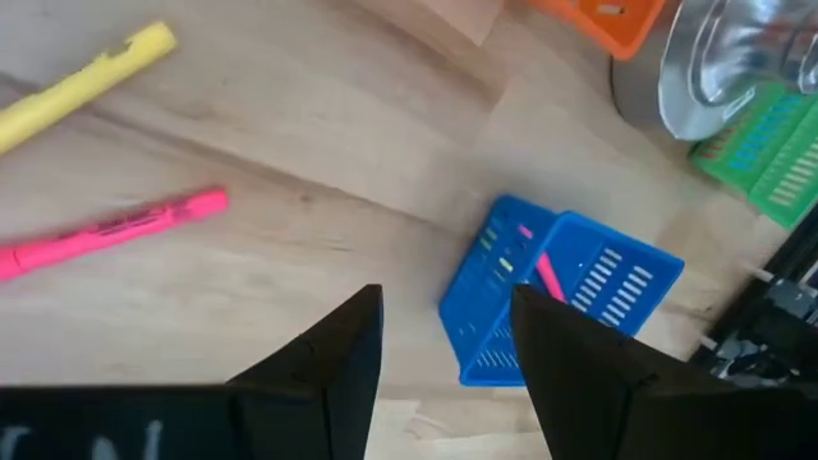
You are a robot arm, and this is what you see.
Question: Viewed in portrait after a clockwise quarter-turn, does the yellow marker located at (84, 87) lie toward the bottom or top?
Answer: Top.

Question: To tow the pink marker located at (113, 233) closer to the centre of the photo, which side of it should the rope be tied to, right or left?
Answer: Right.

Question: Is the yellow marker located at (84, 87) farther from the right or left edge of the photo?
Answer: Right.

